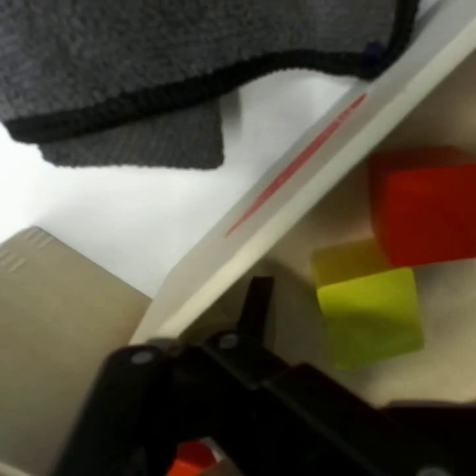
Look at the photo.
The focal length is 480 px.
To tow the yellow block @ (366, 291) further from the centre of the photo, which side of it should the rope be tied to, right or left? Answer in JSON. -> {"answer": "right"}
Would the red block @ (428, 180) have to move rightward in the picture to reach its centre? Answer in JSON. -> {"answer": "no"}
